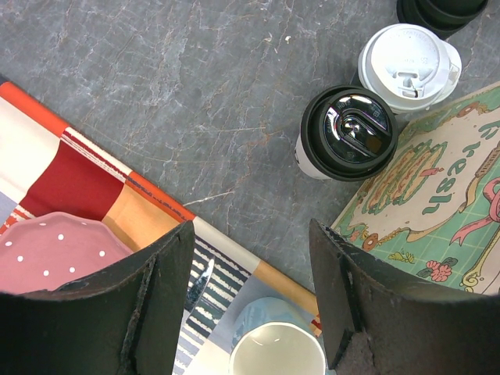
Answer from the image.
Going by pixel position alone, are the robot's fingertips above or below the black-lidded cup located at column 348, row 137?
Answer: Below.
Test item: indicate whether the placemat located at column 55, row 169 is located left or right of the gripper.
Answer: Left.
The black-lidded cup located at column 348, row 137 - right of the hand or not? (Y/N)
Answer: Y.
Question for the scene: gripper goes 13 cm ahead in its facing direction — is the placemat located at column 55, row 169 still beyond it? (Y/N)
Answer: Y.
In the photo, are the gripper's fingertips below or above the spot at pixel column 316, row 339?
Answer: Above.
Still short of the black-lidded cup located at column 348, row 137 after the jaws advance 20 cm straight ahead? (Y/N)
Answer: N.
